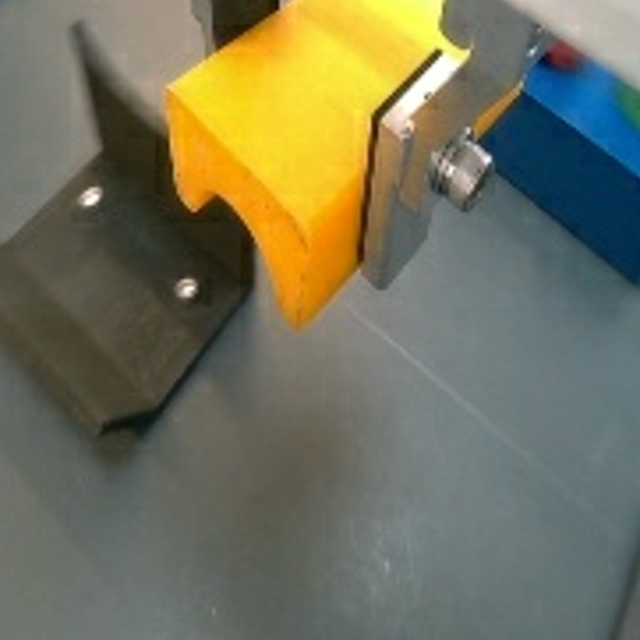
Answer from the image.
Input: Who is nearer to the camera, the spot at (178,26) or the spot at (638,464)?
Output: the spot at (638,464)
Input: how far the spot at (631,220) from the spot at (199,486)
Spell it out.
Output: twenty-six centimetres
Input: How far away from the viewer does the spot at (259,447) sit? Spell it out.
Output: twenty-seven centimetres
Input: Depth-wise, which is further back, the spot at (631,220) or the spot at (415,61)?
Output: the spot at (631,220)
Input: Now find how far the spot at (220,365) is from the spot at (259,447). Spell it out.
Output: four centimetres
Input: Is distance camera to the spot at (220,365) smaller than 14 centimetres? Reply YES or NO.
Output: NO
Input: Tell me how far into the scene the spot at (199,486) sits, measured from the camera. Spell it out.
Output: twenty-six centimetres
